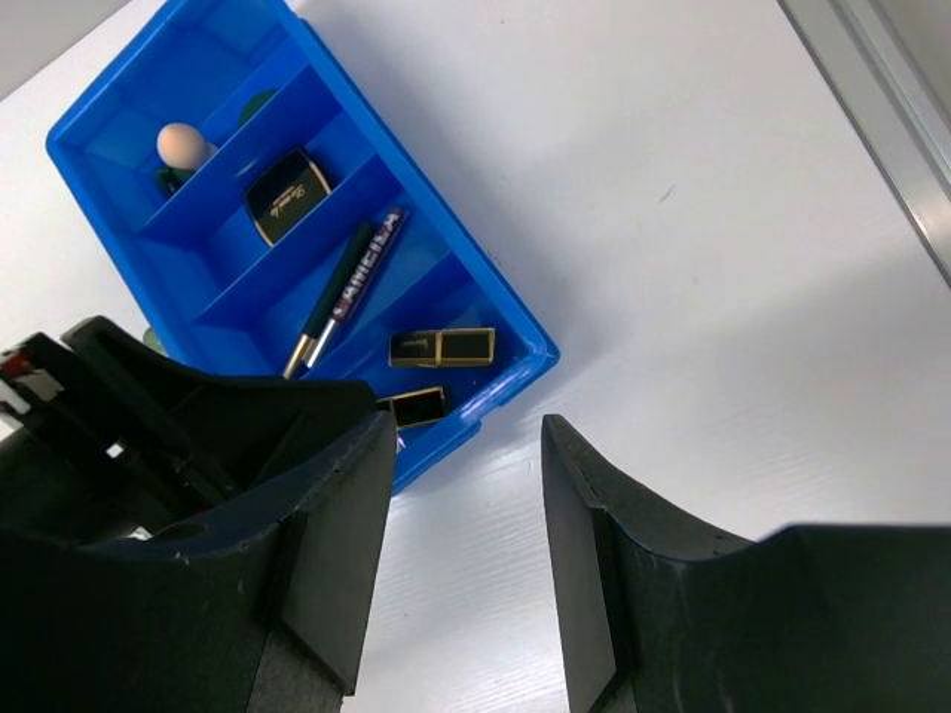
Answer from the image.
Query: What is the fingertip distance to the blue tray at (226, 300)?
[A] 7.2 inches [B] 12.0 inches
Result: [B] 12.0 inches
